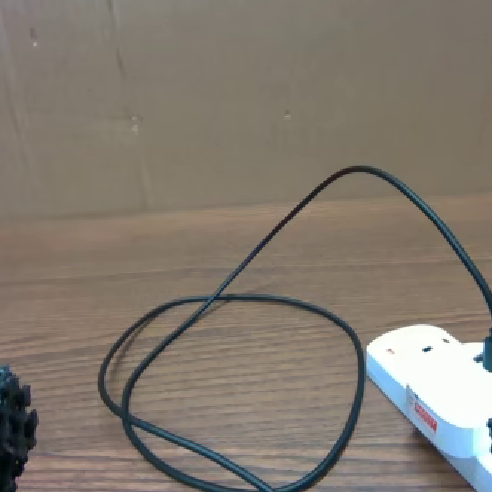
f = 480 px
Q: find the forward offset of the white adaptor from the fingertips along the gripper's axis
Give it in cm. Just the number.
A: 14.2
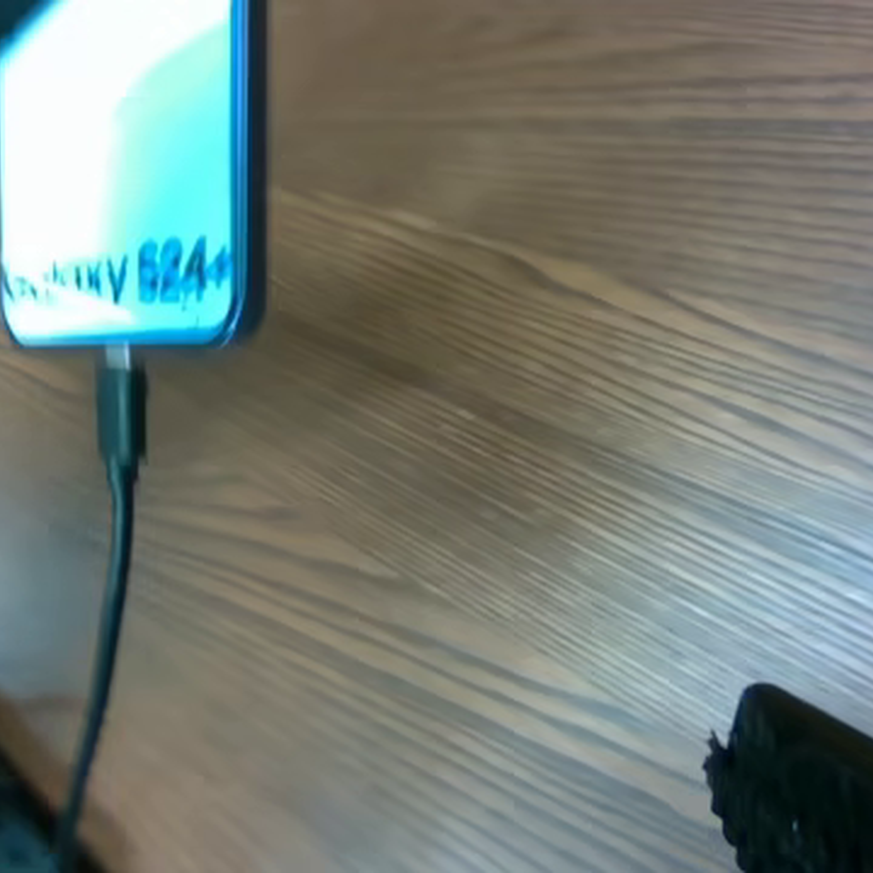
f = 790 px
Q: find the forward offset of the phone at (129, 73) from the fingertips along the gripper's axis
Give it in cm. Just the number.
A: 9.0
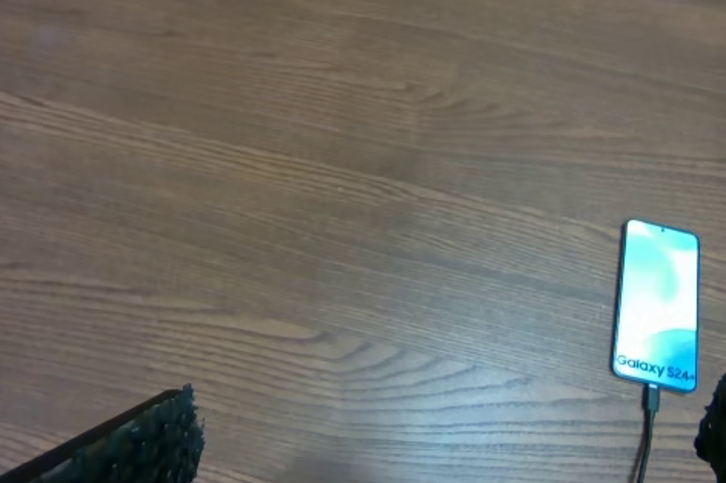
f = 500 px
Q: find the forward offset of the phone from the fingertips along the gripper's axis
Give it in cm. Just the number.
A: 31.9
